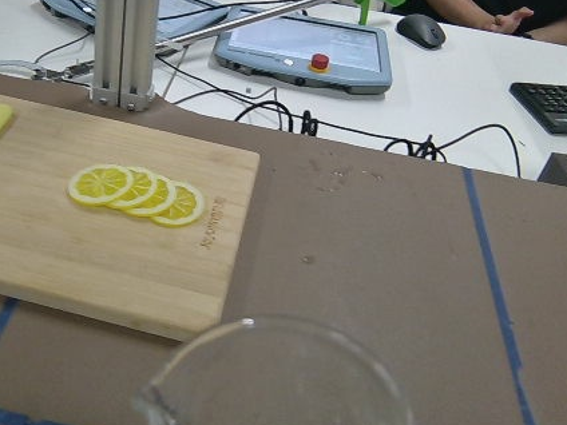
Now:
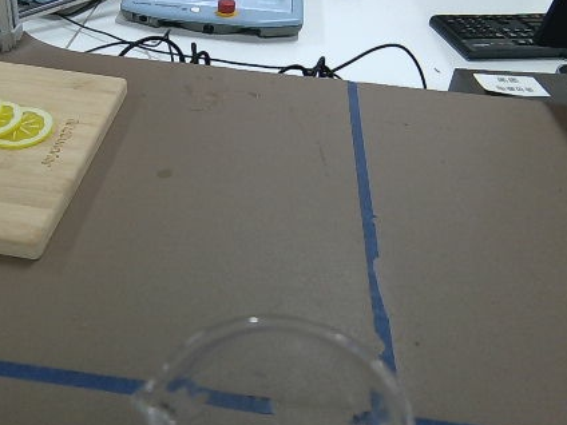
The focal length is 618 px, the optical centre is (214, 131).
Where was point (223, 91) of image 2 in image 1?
[346, 170]
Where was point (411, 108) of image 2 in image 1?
[526, 202]
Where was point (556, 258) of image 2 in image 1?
out of view
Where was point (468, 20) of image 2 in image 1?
[549, 91]
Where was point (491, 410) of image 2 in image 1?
out of view
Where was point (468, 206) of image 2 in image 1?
out of view
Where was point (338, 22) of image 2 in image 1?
[422, 81]
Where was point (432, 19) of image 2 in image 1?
[512, 86]
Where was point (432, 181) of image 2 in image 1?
[558, 286]
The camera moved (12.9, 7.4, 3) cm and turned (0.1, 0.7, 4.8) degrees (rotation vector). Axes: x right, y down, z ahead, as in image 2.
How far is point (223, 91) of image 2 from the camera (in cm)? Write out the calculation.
Match in image 1: (346, 170)
Lens distortion: small
With the camera's turn undone = (346, 170) rotated by (-0.1, -0.7, -4.8) degrees = (341, 160)
Parallax in x = 341 - 223 = 118 px
Pixels from centre = 341 - 214 = 127 px
Depth = (focal length × move right - pixels from centre × move ahead) / parallax = (618 × 12.9 - 127 × 3) / 118 = (7972.2 - 381) / 118 = 7591.2 / 118 = 64.3 cm
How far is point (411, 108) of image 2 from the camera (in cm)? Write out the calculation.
Match in image 1: (526, 202)
Lens distortion: small
With the camera's turn undone = (526, 202) rotated by (-0.1, -0.7, -4.8) degrees = (521, 177)
Parallax in x = 521 - 411 = 110 px
Pixels from centre = 521 - 214 = 307 px
Depth = (focal length × move right - pixels from centre × move ahead) / parallax = (618 × 12.9 - 307 × 3) / 110 = (7972.2 - 921) / 110 = 7051.2 / 110 = 64.1 cm
